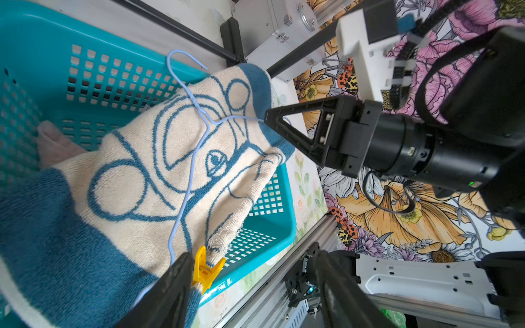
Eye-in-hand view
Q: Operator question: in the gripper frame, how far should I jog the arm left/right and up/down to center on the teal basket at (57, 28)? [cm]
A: The sideways and vertical offset from the gripper's axis to the teal basket at (57, 28) is 16.9 cm to the left and 11.0 cm up.
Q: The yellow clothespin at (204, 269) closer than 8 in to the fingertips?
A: yes
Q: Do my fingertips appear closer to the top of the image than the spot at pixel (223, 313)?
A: Yes.
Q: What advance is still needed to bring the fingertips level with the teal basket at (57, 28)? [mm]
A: About 122 mm along the axis.
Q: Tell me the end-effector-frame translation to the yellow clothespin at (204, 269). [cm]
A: Move the gripper 5.3 cm to the left, 9.2 cm down and 5.7 cm forward.
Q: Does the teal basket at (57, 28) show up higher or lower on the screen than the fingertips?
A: The teal basket at (57, 28) is higher in the shot.
